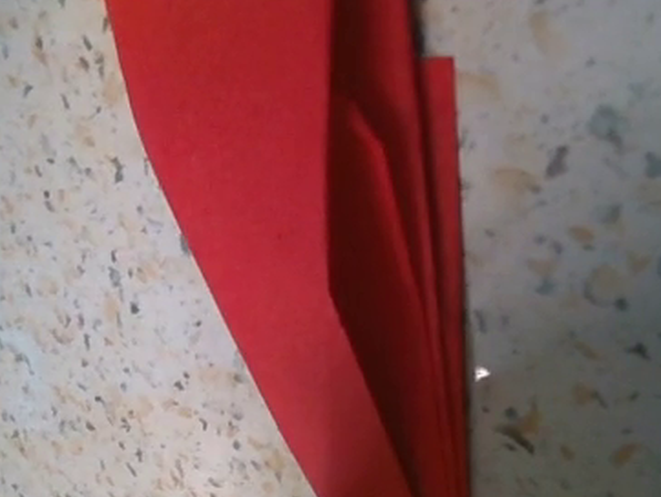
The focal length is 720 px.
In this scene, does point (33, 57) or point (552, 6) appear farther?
point (33, 57)

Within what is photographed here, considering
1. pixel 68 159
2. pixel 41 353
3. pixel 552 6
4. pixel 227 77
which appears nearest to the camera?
pixel 552 6

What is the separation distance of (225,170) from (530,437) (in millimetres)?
45

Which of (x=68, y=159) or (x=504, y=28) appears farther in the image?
(x=68, y=159)

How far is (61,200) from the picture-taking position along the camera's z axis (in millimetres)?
120

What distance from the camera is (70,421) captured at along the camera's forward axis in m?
0.137

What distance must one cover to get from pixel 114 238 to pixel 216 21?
4.4 cm

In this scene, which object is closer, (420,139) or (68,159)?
(420,139)

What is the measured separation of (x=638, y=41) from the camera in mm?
55

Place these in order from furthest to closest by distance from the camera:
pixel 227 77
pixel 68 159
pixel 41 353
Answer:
pixel 41 353 > pixel 68 159 > pixel 227 77

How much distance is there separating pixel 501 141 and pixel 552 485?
0.108ft

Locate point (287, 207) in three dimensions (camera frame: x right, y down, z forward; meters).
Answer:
(-0.005, -0.004, 0.079)

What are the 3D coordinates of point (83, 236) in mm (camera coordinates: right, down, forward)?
(-41, -2, 118)

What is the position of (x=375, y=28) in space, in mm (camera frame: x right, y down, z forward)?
(4, -20, 68)

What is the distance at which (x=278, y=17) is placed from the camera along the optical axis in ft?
0.245

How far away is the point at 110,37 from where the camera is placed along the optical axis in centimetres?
10.0

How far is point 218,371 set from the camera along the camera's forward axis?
0.100 metres

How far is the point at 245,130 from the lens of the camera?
3.20 inches

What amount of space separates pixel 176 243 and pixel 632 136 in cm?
6.3

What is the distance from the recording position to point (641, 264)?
5.8 centimetres

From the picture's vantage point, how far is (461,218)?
0.224ft

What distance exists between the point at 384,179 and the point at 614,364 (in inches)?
1.05
